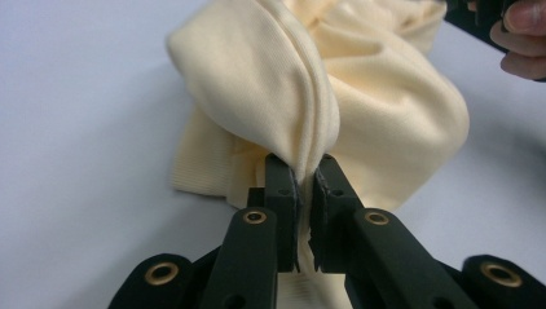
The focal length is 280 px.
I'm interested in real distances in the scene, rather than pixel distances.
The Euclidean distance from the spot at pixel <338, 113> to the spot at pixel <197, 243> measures 10 centimeters.
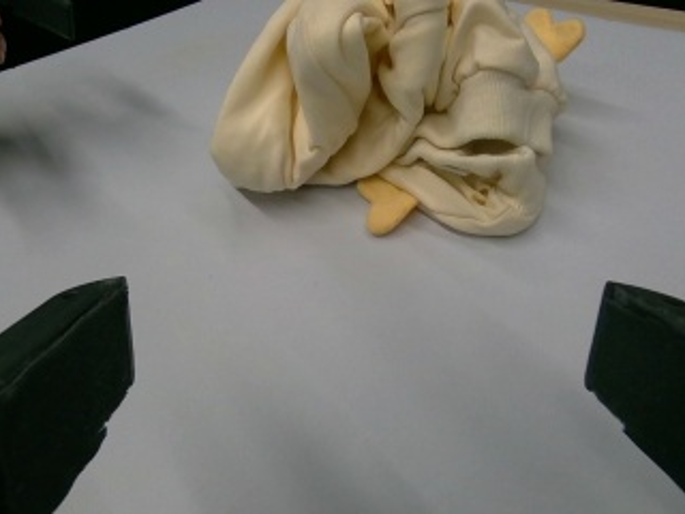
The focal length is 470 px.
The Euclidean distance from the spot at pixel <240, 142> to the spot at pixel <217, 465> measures 14 centimeters.
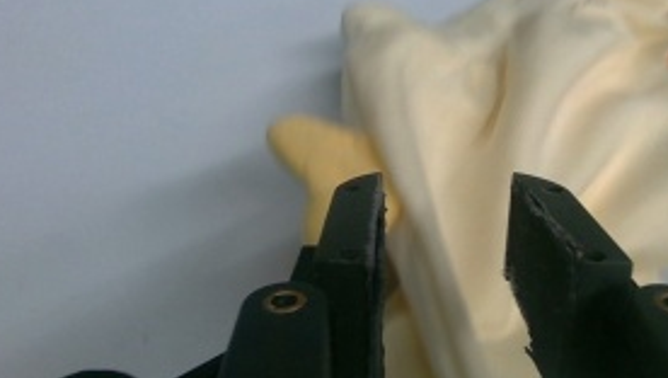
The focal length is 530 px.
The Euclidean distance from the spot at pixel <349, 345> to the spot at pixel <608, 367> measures 4 centimeters.
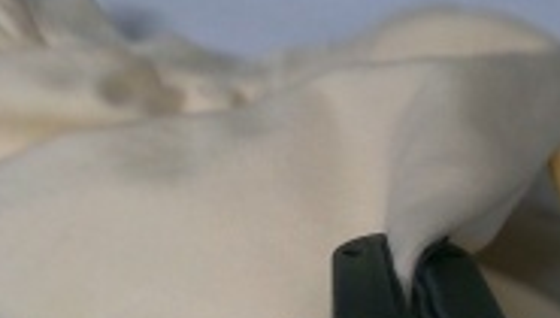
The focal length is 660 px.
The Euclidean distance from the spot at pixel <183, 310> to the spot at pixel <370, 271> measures 5 centimeters.
